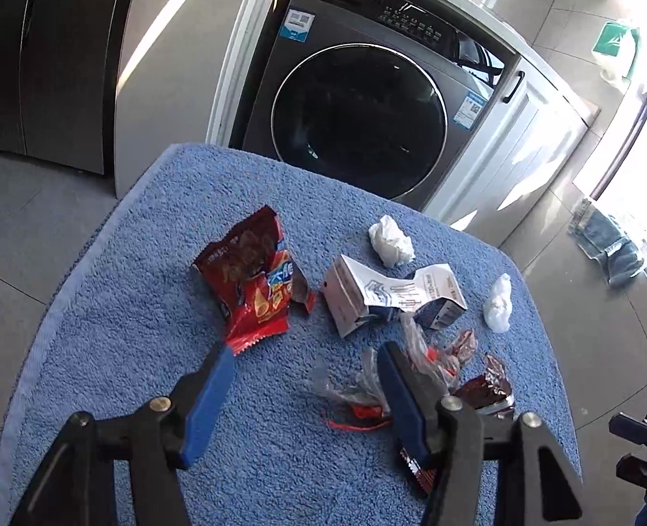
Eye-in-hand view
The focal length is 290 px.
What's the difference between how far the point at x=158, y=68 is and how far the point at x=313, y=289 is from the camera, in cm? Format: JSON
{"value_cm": 29.5}
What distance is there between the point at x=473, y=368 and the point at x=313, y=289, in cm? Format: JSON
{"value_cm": 18.0}
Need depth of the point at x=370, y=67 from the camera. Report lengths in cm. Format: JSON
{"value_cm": 60.6}
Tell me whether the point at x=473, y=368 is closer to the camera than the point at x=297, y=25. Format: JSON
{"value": true}
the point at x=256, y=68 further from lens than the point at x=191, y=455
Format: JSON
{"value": true}
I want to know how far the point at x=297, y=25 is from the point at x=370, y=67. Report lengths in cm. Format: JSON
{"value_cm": 21.2}
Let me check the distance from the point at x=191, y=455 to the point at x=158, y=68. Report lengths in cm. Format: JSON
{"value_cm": 82.7}
